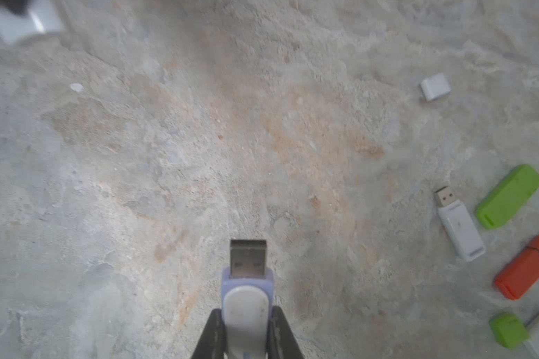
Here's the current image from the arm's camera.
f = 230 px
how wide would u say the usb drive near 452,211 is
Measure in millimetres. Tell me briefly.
About 21 mm, judging by the image.
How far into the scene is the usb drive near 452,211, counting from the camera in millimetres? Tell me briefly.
Roughly 183 mm from the viewpoint.
